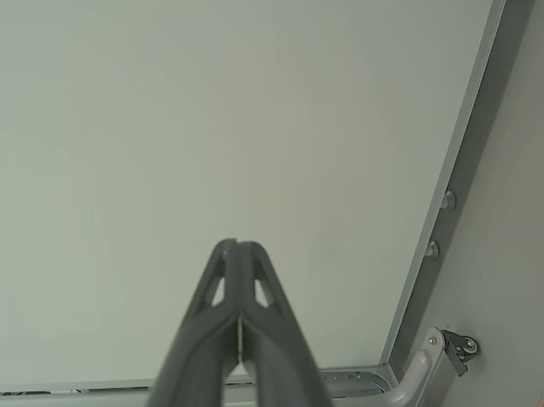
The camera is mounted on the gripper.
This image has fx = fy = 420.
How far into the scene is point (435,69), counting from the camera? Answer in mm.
651 millimeters
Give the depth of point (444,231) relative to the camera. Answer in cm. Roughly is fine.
87 centimeters
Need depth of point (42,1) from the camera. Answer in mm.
498 millimeters
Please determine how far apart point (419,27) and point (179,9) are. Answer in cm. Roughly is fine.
33 centimeters
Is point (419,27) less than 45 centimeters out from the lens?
no
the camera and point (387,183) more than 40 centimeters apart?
yes
